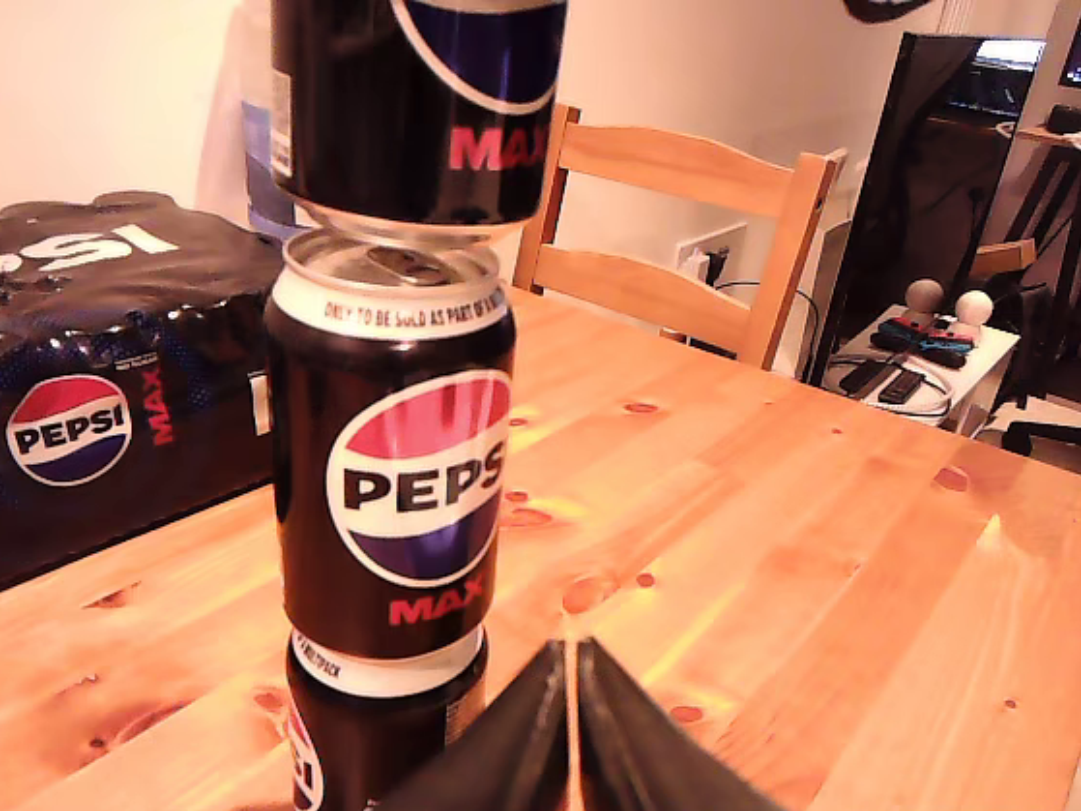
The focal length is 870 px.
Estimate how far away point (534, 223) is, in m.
1.012
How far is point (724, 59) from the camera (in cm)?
141.0
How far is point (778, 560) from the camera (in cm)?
52.9
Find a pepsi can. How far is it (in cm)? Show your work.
Pixel: (414, 105)
Edge pixels: (273, 120), (550, 120)
Span in pixels = 550 − 273 = 277 px
Real span ≈ 6.0 cm
Distance = focal length × real span / span in pixels = 870 × 6.0 / 277 = 18.8 cm
